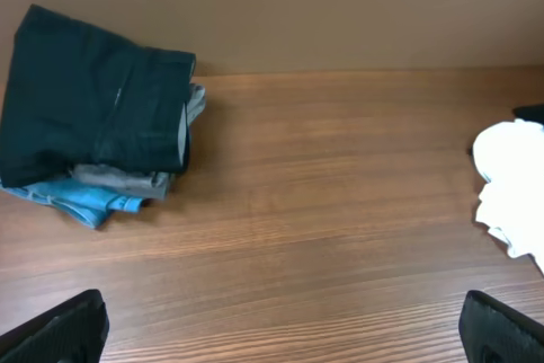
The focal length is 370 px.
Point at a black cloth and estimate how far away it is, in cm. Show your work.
Pixel: (95, 100)
Edges: (5, 94), (183, 111)
Size in the image = √((183 - 5)² + (111 - 94)²) = 179 px
Actual size ≈ 24.9 cm
Depth = focal length × actual size / size in the image = 370 × 24.9 / 179 = 51.5 cm
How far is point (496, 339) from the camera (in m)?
0.08
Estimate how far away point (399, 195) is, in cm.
64.4
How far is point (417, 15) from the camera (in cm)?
70.2
